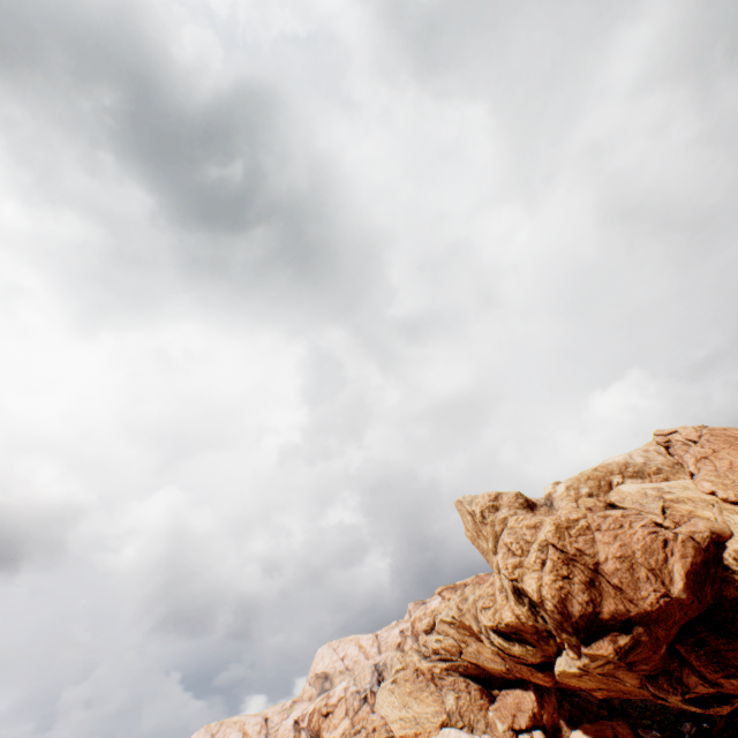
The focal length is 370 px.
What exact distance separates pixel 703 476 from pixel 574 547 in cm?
2289

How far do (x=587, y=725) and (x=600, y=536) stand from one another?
149 feet

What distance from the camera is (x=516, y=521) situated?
5397 cm

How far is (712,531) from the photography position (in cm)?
4434

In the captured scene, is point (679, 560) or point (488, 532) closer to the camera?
point (679, 560)

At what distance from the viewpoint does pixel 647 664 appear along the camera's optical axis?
4312 centimetres

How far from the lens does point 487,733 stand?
71188 millimetres

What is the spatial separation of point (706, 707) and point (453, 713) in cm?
4717

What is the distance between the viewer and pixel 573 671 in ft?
187

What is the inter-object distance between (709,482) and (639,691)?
33837 millimetres

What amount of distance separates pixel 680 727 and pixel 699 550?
45384 millimetres

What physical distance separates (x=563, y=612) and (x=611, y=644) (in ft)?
17.7

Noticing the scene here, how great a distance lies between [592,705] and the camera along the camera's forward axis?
228 ft

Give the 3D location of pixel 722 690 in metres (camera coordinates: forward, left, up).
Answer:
(42.94, -41.13, -37.37)

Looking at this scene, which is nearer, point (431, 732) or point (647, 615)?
point (647, 615)

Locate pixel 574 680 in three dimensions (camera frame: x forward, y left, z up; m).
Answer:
(59.00, -32.91, -49.87)

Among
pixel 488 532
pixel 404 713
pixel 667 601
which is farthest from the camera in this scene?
pixel 404 713

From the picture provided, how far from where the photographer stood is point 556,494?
61.2 meters

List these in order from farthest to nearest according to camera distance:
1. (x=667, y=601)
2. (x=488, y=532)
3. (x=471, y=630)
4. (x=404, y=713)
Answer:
1. (x=404, y=713)
2. (x=471, y=630)
3. (x=488, y=532)
4. (x=667, y=601)

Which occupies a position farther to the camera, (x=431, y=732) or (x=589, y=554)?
(x=431, y=732)

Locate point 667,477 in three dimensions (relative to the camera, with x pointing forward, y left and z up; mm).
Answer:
(57031, -46071, -16842)

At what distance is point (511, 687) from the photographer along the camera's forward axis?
7138cm

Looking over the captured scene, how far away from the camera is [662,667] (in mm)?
44938
